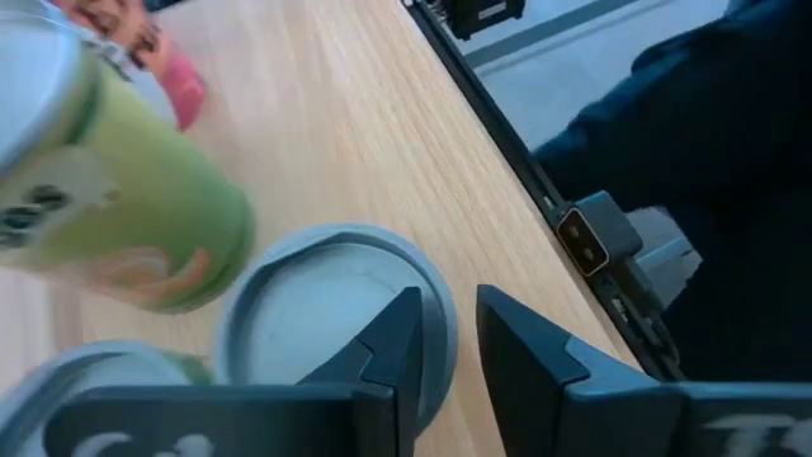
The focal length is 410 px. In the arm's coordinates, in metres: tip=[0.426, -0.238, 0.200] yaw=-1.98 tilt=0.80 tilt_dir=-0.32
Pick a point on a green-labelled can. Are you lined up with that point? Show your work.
Green-labelled can: pixel (121, 208)
Spot straight below the gripper: (449, 342)
Gap right in the image ≈ -0.090 m
Gap up in the image ≈ 0.025 m
Image right, in the arm's axes = (cos(yaw), sin(yaw)) = (cos(-1.98), sin(-1.98)) = (-0.398, -0.917)
Image up, in the arm's axes = (-sin(yaw), cos(yaw)) = (0.917, -0.398)
Move = gap right × image right + gap up × image up = -0.090 × (-0.398, -0.917) + 0.025 × (0.917, -0.398) = (0.059, 0.073) m
Target = tip + move = (0.426, -0.238) + (0.059, 0.073) = (0.485, -0.165) m
Length of the move = √(0.059² + 0.073²) = 0.094 m
Lined up (within 0.02 m)? 0.094 ≥ 0.02, so no
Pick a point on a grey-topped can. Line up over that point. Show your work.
Grey-topped can: pixel (317, 302)
Spot straight below the gripper: (449, 342)
Gap right in the image ≈ -0.037 m
Gap up in the image ≈ 0.003 m
Image right, in the arm's axes = (cos(yaw), sin(yaw)) = (cos(-1.98), sin(-1.98)) = (-0.398, -0.917)
Image up, in the arm's axes = (-sin(yaw), cos(yaw)) = (0.917, -0.398)
Move = gap right × image right + gap up × image up = -0.037 × (-0.398, -0.917) + 0.003 × (0.917, -0.398) = (0.017, 0.033) m
Target = tip + move = (0.426, -0.238) + (0.017, 0.033) = (0.443, -0.205) m
Length of the move = √(0.017² + 0.033²) = 0.037 m
Already lined up (within 0.02 m)? 0.037 ≥ 0.02, so no
